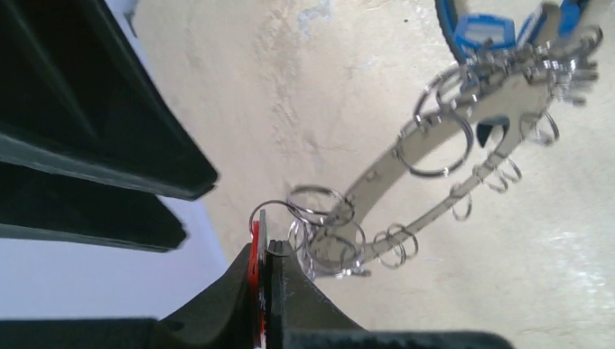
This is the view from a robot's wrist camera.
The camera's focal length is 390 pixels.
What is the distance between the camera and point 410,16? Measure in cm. 34.8 cm
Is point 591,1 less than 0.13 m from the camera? no
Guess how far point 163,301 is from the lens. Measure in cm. 67.1 cm
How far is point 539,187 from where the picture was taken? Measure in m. 0.301 m
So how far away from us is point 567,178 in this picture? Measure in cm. 28.7 cm
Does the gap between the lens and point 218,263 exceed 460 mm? yes
